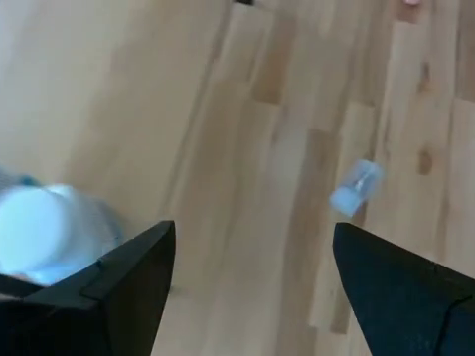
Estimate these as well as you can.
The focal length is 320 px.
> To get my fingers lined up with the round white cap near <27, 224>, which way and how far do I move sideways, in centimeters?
Left: 10.2 centimeters.
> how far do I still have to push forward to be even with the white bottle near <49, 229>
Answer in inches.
1.2 inches.
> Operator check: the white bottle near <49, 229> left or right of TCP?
Left.
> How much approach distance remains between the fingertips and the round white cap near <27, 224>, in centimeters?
3.1 centimeters.
